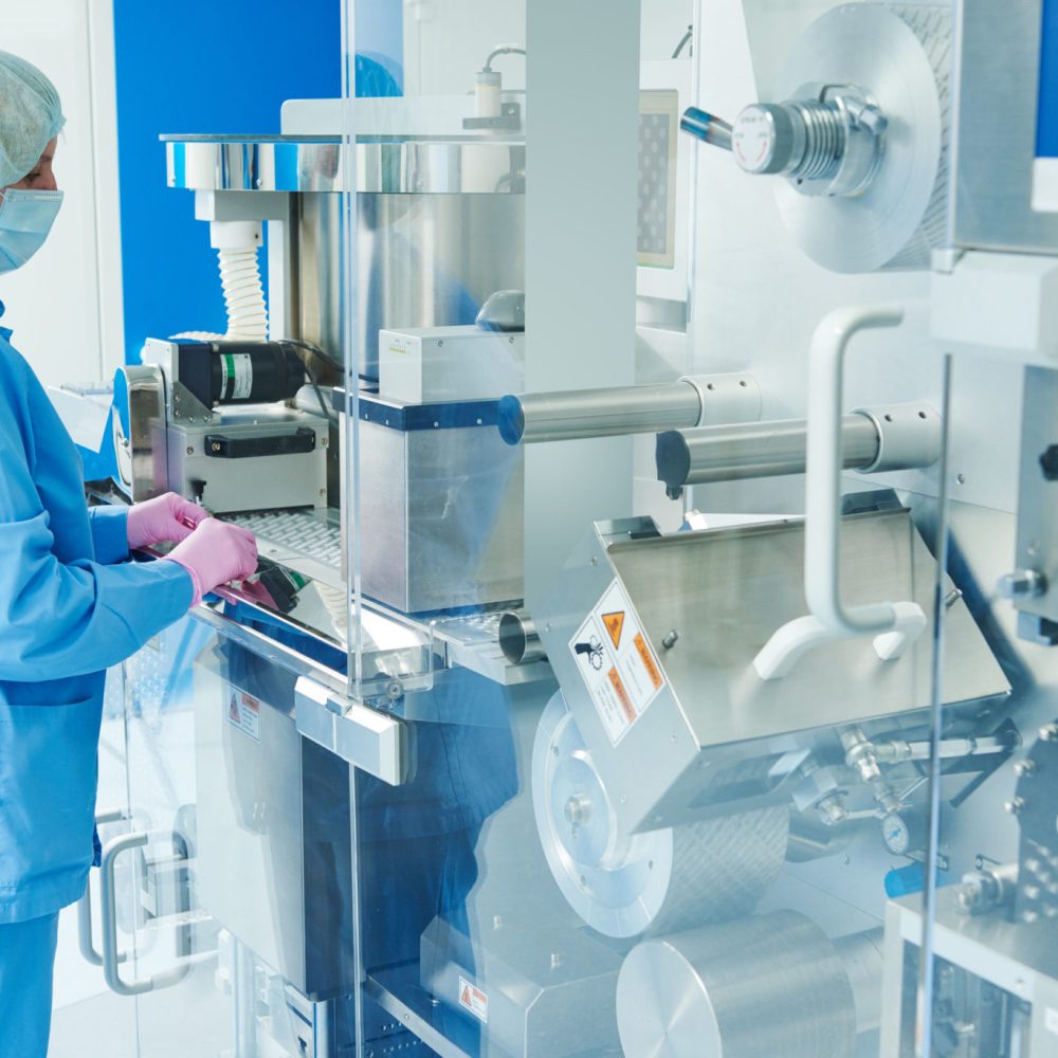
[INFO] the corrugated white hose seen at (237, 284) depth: 406.8 centimeters
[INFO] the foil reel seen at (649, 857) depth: 295.0 centimeters
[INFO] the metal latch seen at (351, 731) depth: 332.4 centimeters
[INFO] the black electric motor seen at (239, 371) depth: 395.3 centimeters
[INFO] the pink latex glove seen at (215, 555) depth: 355.3 centimeters
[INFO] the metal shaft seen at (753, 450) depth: 286.6 centimeters
